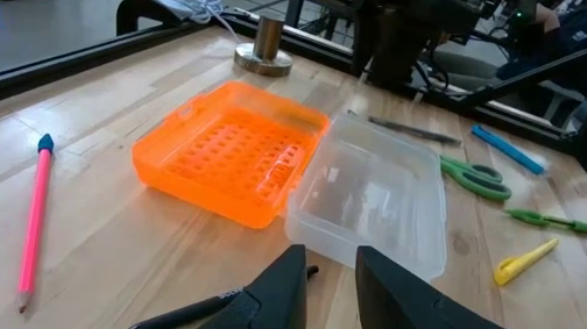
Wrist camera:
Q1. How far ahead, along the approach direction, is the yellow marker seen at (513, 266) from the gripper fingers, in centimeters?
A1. 21.8 cm

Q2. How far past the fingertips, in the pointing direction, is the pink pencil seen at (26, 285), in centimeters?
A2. 9.2 cm

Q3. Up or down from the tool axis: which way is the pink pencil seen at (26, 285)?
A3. down

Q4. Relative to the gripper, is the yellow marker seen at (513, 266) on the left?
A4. no

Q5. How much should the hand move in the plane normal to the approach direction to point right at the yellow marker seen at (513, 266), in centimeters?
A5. right: 19.0 cm; down: 12.7 cm

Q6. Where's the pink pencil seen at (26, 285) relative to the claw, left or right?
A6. left

